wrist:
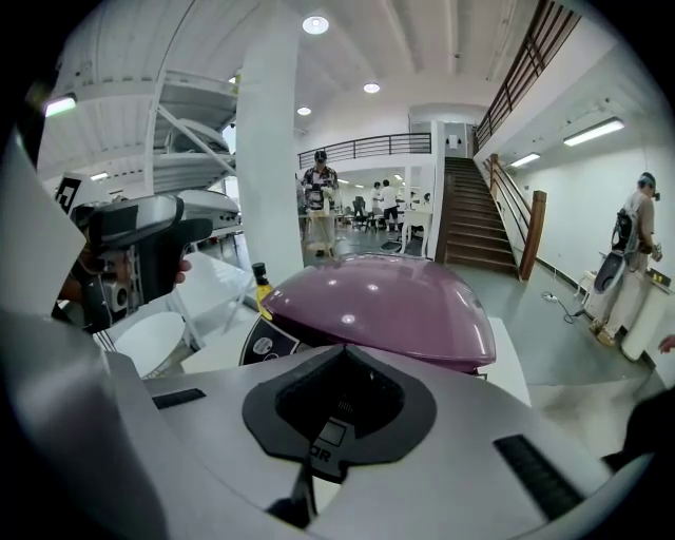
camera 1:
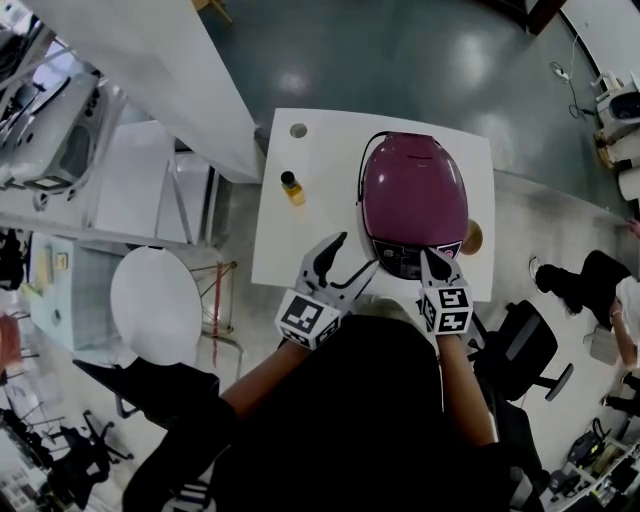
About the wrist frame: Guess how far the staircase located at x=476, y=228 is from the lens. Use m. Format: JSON {"answer_m": 2.39}
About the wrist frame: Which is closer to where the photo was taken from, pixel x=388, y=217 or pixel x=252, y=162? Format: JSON {"answer": "pixel x=252, y=162"}
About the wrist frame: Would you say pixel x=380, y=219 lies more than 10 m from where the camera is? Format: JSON {"answer": false}
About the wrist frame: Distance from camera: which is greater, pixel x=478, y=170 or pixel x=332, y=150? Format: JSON {"answer": "pixel x=332, y=150"}
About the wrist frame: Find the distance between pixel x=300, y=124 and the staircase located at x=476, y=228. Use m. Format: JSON {"answer_m": 8.41}
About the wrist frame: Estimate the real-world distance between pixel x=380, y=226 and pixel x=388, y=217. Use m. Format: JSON {"answer_m": 0.47}
